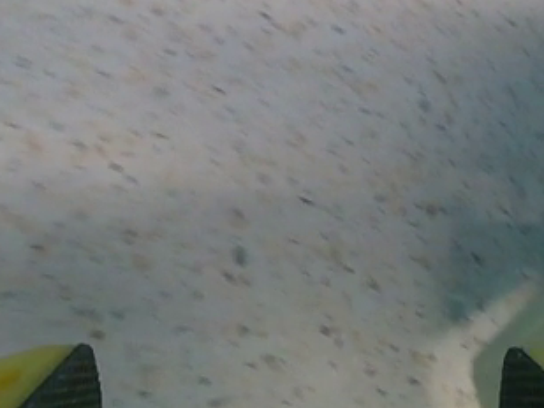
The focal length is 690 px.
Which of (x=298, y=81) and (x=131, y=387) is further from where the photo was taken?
(x=298, y=81)

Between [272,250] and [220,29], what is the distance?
77 mm

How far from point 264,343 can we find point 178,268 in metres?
0.03

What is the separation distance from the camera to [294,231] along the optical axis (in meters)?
0.19

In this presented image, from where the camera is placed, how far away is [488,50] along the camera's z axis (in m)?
0.24

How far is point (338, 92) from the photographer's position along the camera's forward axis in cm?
21.9

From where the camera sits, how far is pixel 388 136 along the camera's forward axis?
0.22 metres

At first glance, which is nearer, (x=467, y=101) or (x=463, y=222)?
(x=463, y=222)

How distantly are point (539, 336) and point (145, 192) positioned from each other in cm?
10.4

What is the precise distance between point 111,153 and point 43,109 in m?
0.02

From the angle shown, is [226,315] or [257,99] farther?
[257,99]

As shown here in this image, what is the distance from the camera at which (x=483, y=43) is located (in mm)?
246

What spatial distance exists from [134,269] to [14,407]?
0.10 meters

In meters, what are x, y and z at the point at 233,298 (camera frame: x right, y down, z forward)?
(-0.010, 0.024, 0.180)

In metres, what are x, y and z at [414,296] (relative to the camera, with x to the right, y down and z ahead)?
(0.040, 0.025, 0.194)

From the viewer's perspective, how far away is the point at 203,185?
19.2cm

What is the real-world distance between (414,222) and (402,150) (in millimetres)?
25

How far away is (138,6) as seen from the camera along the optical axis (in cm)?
21.4

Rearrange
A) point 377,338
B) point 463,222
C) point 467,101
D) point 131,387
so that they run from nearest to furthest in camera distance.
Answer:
point 131,387 < point 377,338 < point 463,222 < point 467,101

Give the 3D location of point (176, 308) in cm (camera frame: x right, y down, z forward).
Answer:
(-2.4, 2.6, 17.5)

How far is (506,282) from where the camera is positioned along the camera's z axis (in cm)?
20.3

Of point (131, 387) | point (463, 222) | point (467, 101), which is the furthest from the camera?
point (467, 101)

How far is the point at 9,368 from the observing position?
0.09m
